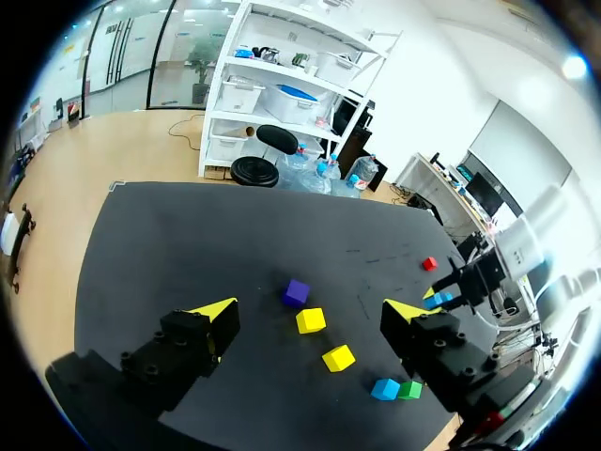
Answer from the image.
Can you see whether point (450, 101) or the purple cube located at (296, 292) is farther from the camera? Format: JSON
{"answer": "point (450, 101)"}
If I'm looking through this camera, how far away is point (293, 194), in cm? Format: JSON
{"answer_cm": 47.2}
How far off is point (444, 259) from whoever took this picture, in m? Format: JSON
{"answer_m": 0.599}
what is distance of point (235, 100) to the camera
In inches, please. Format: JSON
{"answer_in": 41.0}
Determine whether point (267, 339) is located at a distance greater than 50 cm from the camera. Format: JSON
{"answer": false}
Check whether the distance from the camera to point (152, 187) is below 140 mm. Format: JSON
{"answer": false}
